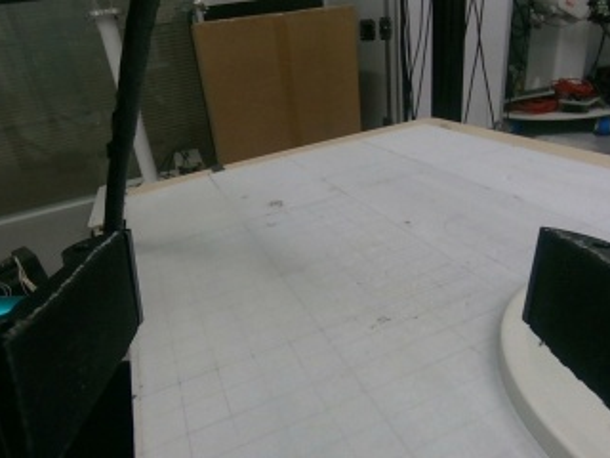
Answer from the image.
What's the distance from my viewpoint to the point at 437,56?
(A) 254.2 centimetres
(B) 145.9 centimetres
B
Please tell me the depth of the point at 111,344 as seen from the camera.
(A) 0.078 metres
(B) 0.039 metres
A
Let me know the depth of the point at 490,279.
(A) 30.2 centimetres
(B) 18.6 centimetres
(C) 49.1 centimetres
A
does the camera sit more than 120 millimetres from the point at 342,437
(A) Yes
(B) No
A
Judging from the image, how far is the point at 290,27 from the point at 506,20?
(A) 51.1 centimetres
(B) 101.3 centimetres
B
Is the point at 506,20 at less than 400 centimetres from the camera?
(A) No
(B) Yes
B
